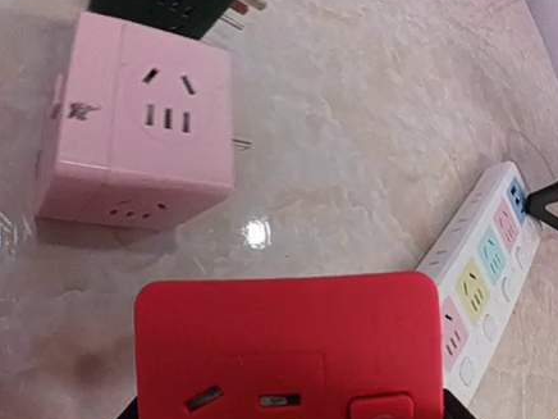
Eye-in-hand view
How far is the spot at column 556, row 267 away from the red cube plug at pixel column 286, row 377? 489 mm
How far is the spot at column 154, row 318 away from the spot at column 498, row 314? 274 mm
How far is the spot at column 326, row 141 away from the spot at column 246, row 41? 76 mm
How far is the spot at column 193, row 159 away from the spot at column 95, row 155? 32 mm
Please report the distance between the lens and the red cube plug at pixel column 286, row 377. 74 mm
